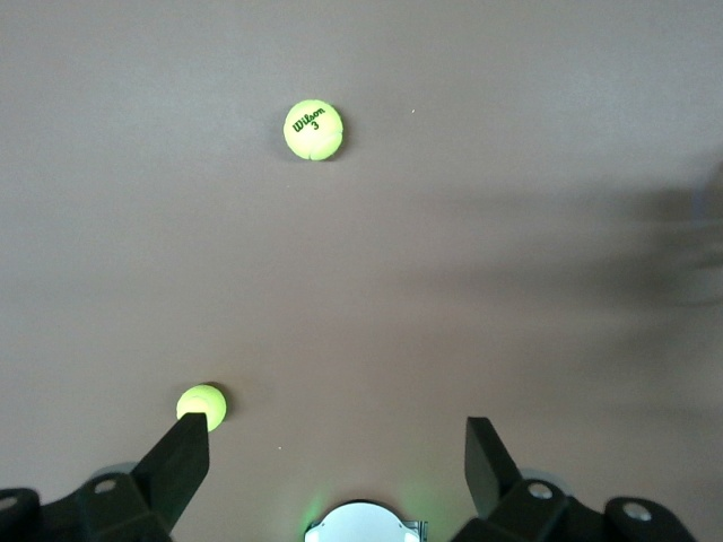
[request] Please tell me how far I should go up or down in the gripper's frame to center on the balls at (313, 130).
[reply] 196mm up
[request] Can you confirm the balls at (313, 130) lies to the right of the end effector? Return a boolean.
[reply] False
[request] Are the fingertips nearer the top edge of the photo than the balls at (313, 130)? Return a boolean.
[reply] False
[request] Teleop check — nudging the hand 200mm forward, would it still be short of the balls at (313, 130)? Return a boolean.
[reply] True
